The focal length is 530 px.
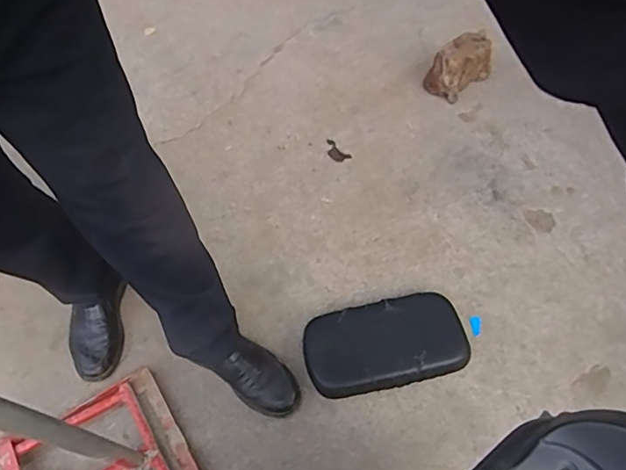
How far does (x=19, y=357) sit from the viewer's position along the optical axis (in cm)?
106.5

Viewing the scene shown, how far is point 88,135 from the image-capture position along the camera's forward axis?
2.002 ft

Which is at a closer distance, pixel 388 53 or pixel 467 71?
pixel 467 71

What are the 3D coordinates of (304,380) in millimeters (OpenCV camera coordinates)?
(-17, 275, 998)

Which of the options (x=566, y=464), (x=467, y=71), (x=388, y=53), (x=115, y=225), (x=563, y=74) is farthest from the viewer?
(x=388, y=53)

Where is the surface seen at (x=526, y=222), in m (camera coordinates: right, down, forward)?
(0.451, -0.025, 1.148)

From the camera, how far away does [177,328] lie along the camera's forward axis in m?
0.927

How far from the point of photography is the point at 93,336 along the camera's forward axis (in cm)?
101.1

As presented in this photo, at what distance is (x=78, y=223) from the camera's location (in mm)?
716

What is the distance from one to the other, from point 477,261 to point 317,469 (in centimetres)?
52.3

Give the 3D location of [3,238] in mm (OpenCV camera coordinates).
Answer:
(-420, 5, 712)

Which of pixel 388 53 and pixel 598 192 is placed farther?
pixel 388 53

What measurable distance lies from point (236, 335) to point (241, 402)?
0.128 m

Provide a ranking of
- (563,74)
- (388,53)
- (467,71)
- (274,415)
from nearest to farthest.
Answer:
1. (563,74)
2. (274,415)
3. (467,71)
4. (388,53)

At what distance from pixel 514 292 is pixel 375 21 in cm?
85.5

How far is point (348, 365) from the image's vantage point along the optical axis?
3.144ft

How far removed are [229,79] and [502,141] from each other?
0.706 metres

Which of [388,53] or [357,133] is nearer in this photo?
[357,133]

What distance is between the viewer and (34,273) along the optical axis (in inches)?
33.92

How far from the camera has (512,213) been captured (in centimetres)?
116.5

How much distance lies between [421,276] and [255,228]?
0.374 metres

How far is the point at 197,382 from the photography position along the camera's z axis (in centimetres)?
100.6

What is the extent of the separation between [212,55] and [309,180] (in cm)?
50.9
